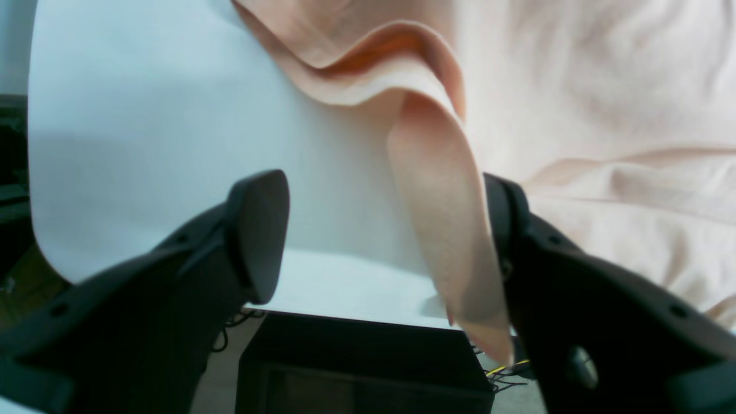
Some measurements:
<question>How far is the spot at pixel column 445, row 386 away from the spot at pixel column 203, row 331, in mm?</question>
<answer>It's about 582 millimeters.</answer>
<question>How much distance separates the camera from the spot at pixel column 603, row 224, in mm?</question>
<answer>212 millimeters.</answer>
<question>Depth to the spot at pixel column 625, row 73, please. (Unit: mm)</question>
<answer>Estimated at 198 millimeters.</answer>
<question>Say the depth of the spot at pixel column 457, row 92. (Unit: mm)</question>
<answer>About 197 millimeters.</answer>
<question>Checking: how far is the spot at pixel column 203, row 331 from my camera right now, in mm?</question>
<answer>Roughly 76 millimeters from the viewpoint.</answer>
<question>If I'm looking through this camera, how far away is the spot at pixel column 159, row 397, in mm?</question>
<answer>64 millimeters or so.</answer>
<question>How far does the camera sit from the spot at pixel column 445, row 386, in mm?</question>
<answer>Estimated at 555 millimeters.</answer>
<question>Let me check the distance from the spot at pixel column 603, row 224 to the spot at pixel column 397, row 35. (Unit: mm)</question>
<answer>~185 millimeters</answer>
